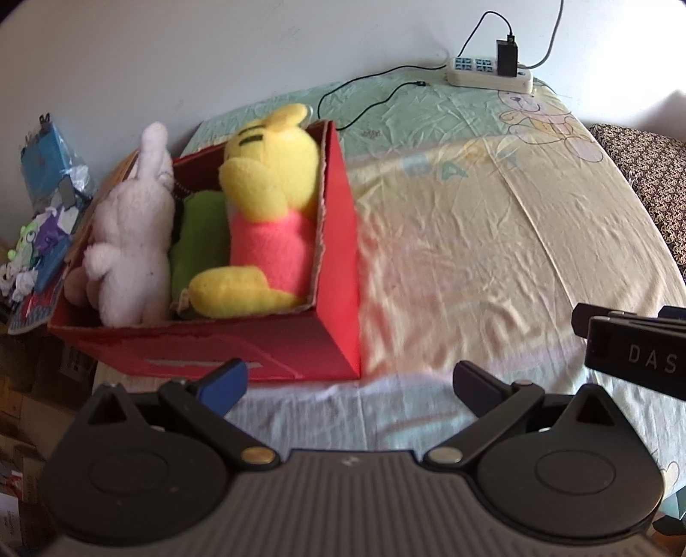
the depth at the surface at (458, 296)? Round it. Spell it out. Twenty-nine centimetres.
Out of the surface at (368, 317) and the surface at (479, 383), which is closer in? The surface at (479, 383).
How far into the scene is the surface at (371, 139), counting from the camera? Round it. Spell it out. Forty-four centimetres.
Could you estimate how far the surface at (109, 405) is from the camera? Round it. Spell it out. Seven centimetres.
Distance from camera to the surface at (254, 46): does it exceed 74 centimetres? No.
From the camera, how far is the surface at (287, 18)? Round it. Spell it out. Forty-five centimetres.
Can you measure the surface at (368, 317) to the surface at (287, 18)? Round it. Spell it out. Fifty-nine centimetres.
